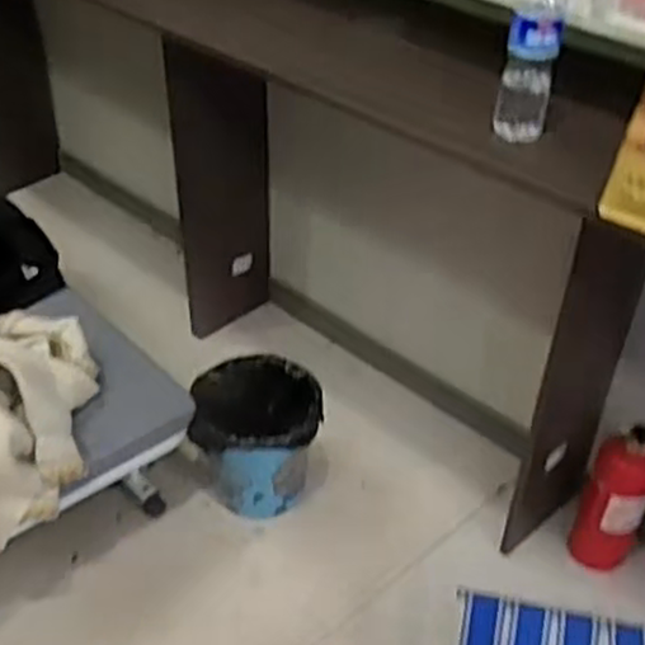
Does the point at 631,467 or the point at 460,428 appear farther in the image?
the point at 460,428

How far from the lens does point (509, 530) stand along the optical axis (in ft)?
5.506

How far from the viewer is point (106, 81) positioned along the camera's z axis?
2.519 m

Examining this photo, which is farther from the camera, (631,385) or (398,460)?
(398,460)

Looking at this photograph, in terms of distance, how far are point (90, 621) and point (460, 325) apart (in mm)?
924

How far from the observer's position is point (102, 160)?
264.5cm

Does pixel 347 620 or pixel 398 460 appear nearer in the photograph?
pixel 347 620

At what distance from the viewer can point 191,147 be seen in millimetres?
1929

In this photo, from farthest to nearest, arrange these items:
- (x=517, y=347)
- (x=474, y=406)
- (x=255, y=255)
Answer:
(x=255, y=255), (x=474, y=406), (x=517, y=347)

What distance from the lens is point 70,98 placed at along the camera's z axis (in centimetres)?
257.6

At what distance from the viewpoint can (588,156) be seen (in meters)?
1.274

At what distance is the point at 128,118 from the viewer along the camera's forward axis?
2525mm

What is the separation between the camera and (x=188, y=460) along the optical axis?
1866 millimetres

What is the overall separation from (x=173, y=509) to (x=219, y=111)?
0.815 meters

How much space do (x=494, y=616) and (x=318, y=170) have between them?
104.8 cm

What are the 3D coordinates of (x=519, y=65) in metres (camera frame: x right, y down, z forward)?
(0.246, -0.320, 1.217)

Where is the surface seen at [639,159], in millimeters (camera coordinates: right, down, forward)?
(350, -177, 1069)

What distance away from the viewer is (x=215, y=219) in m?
2.054

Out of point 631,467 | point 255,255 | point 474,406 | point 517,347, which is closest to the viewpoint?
point 631,467

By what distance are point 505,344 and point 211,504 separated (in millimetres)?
651

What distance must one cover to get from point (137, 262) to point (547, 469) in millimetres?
1275

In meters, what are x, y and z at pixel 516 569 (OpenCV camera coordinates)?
(0.371, 0.475, 1.735)

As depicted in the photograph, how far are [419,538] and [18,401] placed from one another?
0.814m
